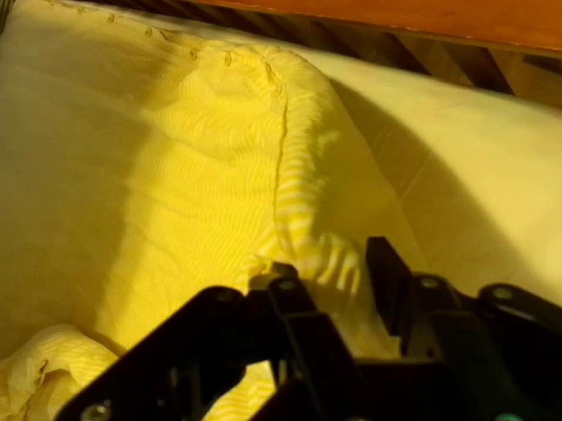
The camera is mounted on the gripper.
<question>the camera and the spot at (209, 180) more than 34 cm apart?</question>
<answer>Yes</answer>
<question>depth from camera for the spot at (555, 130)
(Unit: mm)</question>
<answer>The camera is 375 mm from the spot at (555, 130).</answer>
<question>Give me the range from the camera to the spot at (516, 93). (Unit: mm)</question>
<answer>Around 406 mm.</answer>
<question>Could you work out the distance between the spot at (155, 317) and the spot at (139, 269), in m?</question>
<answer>Straight line: 0.083 m.</answer>
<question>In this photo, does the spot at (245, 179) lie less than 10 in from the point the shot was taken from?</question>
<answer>No</answer>
